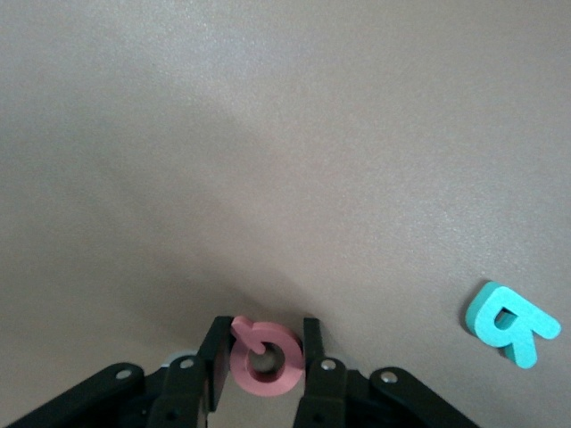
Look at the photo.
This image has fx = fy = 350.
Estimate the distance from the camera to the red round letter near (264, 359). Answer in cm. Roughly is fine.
Roughly 16 cm.
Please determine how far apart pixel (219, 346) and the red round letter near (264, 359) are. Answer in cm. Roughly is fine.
Roughly 3 cm.
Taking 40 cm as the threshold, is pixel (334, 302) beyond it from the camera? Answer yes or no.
No.
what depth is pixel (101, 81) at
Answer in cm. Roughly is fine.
Roughly 15 cm.
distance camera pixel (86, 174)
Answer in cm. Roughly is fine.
Roughly 15 cm.
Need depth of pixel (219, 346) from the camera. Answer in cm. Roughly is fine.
Roughly 13 cm.
